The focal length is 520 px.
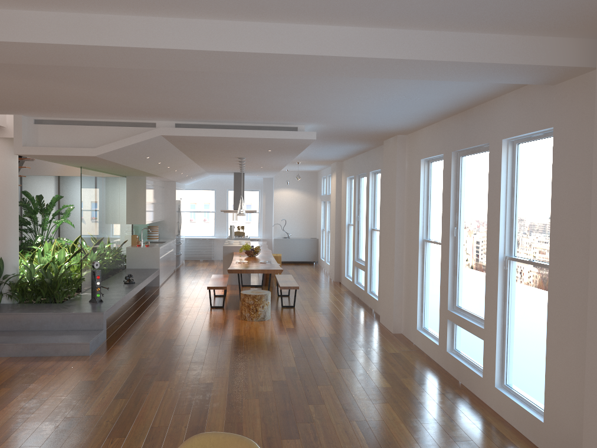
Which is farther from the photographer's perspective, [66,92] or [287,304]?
[287,304]

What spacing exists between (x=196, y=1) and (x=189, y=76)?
1.27m

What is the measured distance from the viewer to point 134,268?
10.7m

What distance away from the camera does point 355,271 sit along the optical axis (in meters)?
10.3

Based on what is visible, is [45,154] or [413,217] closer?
[45,154]

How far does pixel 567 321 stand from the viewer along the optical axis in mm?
3521

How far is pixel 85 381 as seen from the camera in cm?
512

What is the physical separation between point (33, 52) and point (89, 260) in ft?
18.7

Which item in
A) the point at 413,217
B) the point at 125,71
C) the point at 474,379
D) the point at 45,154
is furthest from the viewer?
the point at 413,217

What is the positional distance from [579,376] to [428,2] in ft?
8.26

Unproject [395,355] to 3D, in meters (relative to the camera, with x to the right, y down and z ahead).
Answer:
(1.14, 1.54, 6.13)

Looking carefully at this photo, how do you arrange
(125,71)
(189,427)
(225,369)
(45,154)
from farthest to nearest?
1. (45,154)
2. (225,369)
3. (189,427)
4. (125,71)

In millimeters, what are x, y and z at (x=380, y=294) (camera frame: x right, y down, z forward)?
(1232, 1050, 7830)

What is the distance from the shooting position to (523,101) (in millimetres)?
4101

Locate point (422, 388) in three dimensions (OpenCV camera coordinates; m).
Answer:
(1.19, 1.59, 5.06)

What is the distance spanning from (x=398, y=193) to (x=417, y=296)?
1.44 meters

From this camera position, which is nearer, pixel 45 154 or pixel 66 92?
pixel 66 92

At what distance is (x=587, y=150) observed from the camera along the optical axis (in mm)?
3326

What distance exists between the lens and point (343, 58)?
310 cm

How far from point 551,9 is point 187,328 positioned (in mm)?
5975

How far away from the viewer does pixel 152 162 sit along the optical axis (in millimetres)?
8120

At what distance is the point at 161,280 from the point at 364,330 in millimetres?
5357

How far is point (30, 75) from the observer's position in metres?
3.97
